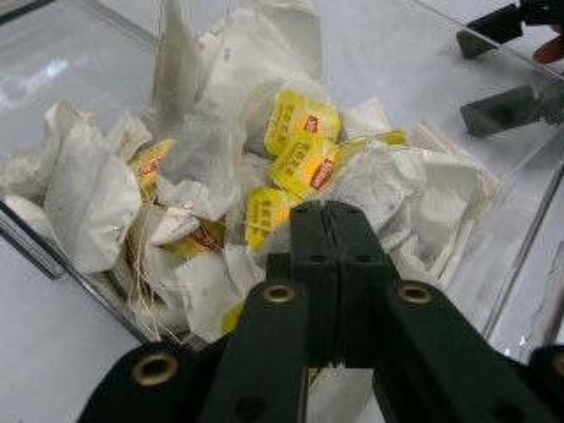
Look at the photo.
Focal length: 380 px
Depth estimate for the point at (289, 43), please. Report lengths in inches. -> 6.7
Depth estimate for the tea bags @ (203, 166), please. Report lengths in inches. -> 5.2
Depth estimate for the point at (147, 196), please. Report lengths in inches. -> 5.3
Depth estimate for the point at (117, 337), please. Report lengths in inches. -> 6.5
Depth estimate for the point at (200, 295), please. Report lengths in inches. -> 4.6
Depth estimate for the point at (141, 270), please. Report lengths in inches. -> 4.9
